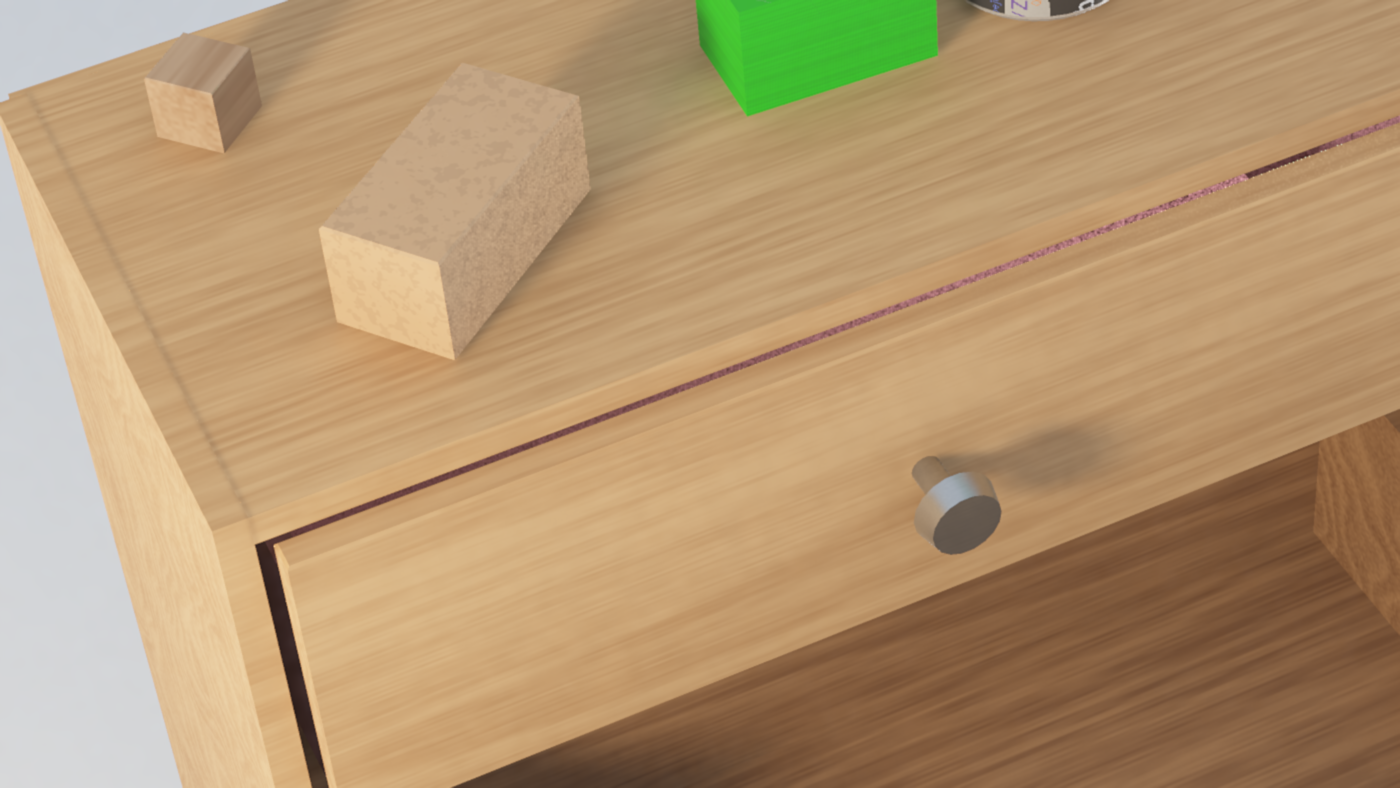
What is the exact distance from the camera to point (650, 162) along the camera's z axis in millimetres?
1117

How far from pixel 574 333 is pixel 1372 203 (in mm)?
262

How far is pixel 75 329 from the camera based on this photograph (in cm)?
117.2

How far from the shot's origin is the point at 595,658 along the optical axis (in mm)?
1104

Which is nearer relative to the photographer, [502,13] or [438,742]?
[438,742]

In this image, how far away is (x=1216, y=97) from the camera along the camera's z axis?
3.674 ft

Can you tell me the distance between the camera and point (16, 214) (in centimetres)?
175.9

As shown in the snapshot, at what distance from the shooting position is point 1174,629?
1315 millimetres

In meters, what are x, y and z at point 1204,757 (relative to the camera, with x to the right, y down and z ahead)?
(0.180, 0.130, 1.271)

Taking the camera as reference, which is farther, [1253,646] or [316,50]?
[1253,646]

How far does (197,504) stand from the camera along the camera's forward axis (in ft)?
3.362

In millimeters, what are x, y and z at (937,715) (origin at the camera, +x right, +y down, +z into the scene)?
(86, 117, 1294)

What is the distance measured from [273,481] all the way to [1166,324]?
0.290 metres

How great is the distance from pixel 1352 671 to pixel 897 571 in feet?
0.775

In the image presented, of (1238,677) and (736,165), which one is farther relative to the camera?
(1238,677)

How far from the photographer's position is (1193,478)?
1177 mm

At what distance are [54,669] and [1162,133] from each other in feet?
2.093

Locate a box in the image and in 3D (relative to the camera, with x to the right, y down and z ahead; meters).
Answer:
[456, 210], at (-0.072, -0.054, 1.048)
